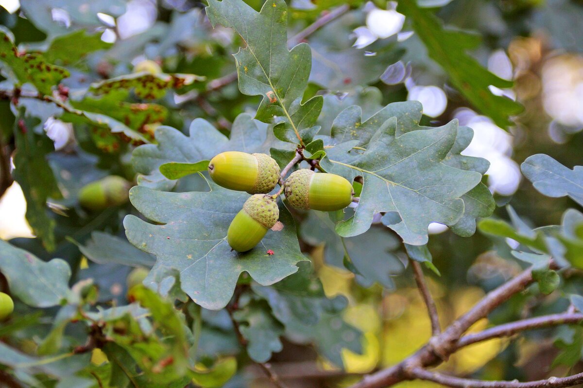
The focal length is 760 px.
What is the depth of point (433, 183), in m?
0.293
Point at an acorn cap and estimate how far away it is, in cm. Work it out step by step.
Location: (265, 174)
Endpoints: (263, 192), (267, 154)
Apparent size = sqrt((267 - 263)^2 + (192 - 154)^2) = 38 px
Actual size ≈ 1.5 cm
Distance from the camera = focal length * actual size / apparent size = 760 * 1.5 / 38 = 30.0 cm
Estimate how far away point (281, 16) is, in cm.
31.5
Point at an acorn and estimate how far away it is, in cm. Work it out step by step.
Location: (245, 171)
Endpoints: (209, 167), (279, 176)
Apparent size = sqrt((279 - 209)^2 + (176 - 167)^2) = 71 px
Actual size ≈ 2.7 cm
Distance from the camera = focal length * actual size / apparent size = 760 * 2.7 / 71 = 28.9 cm
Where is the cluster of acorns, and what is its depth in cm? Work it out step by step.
Location: (265, 204)
Endpoints: (213, 180), (353, 193)
Apparent size = sqrt((353 - 213)^2 + (193 - 180)^2) = 141 px
Actual size ≈ 5.3 cm
Distance from the camera = focal length * actual size / apparent size = 760 * 5.3 / 141 = 28.6 cm
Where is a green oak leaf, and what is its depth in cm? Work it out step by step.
Location: (207, 241)
Endpoints: (127, 217), (297, 269)
Apparent size = sqrt((297 - 127)^2 + (269 - 217)^2) = 178 px
Actual size ≈ 6.9 cm
Distance from the camera = focal length * actual size / apparent size = 760 * 6.9 / 178 = 29.5 cm
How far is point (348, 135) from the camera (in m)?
0.319
